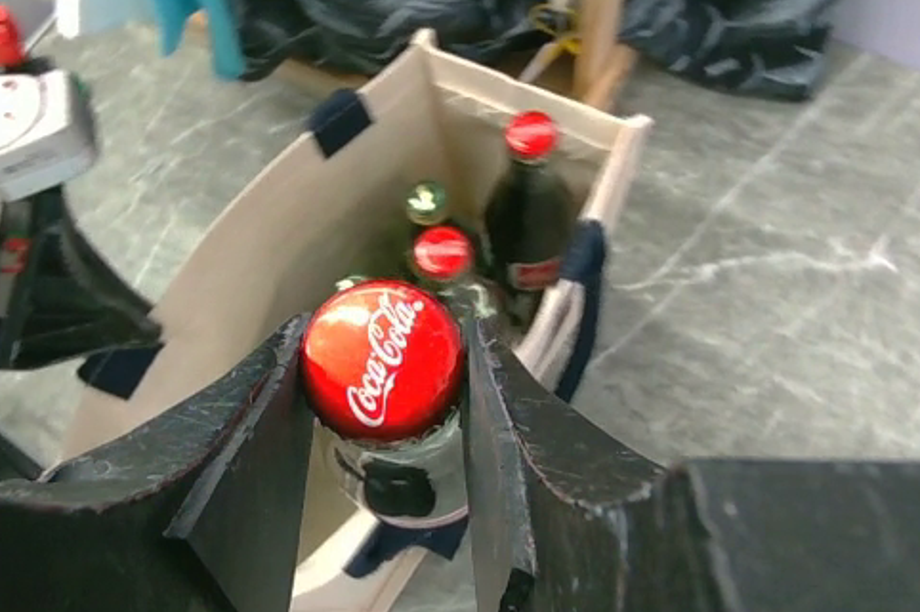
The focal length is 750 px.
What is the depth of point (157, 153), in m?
0.757
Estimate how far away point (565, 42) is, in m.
0.636
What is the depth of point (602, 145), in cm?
41.6
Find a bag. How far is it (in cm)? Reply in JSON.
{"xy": [304, 227], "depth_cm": 49.7}
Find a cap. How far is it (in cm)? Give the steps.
Location: (384, 346)
Edge pixels: (302, 361), (462, 361)
Size in pixels = 462 − 302 = 160 px
Actual size ≈ 2.6 cm
Depth = focal length × actual size / size in pixels = 750 × 2.6 / 160 = 12.2 cm
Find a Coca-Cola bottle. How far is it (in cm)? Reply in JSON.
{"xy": [527, 218], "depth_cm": 44.4}
